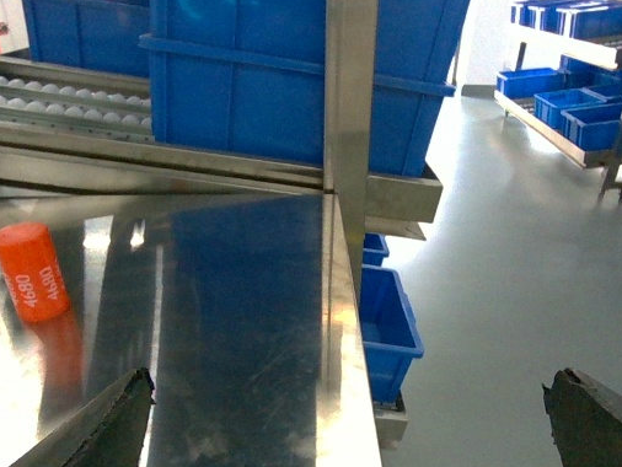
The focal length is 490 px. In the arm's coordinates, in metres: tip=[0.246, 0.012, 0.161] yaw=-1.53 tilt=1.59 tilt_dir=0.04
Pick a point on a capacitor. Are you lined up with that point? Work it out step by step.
Capacitor: at (31, 273)
Spot straight below the gripper: below the picture
Offset right in the picture ~ -0.257 m
Offset up in the picture ~ 0.301 m
Picture right, in the arm's axes = (cos(yaw), sin(yaw)) = (cos(-1.53), sin(-1.53)) = (0.041, -0.999)
Picture up, in the arm's axes = (-sin(yaw), cos(yaw)) = (0.999, 0.041)
Move = offset right * picture right + offset up * picture up = -0.257 * (0.041, -0.999) + 0.301 * (0.999, 0.041) = (0.290, 0.269) m
Goal = tip + move = (0.246, 0.012) + (0.290, 0.269) = (0.536, 0.281) m
Distance to move = sqrt(0.290**2 + 0.269**2) = 0.396 m
Lined up (within 0.02 m)? 0.396 >= 0.02, so no
